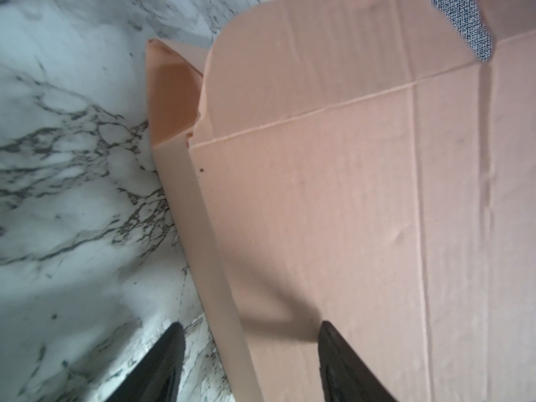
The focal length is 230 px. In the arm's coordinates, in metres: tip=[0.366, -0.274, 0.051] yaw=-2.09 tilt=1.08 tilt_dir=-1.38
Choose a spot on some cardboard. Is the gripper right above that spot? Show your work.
Cardboard: at (357, 158)
Spot straight below the gripper: (248, 331)
Error right in the image ≈ 0.000 m
Error up in the image ≈ 0.062 m
Image right, in the arm's axes = (cos(yaw), sin(yaw)) = (cos(-2.09), sin(-2.09)) = (-0.496, -0.868)
Image up, in the arm's axes = (-sin(yaw), cos(yaw)) = (0.868, -0.496)
Move = error right × image right + error up × image up = 0.000 × (-0.496, -0.868) + 0.062 × (0.868, -0.496) = (0.054, -0.031) m
Goal = tip + move = (0.366, -0.274) + (0.054, -0.031) = (0.420, -0.305) m
Distance to move = √(0.054² + (-0.031)²) = 0.062 m
Lined up (within 0.02 m)? 0.062 ≥ 0.02, so no
